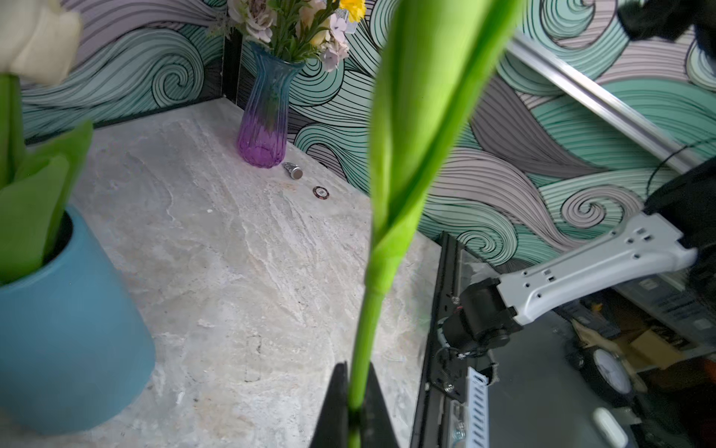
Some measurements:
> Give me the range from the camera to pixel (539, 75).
Roughly 49.0 cm.
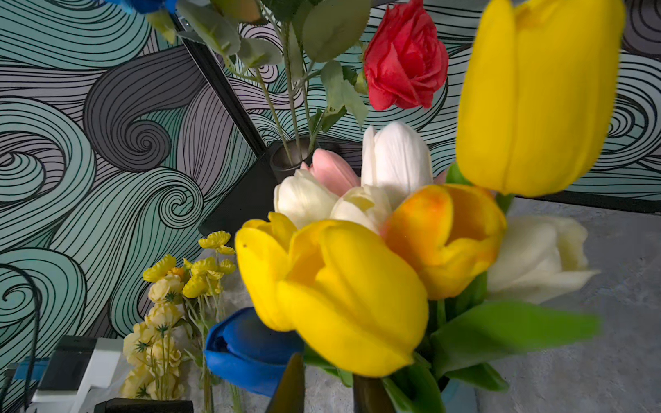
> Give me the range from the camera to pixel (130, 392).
Roughly 39.2 cm.
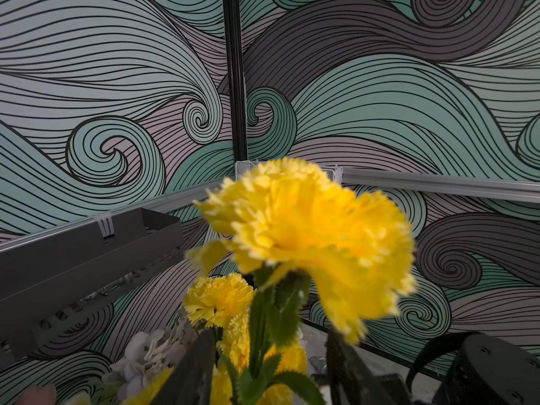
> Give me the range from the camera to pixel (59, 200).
Roughly 34.6 cm.
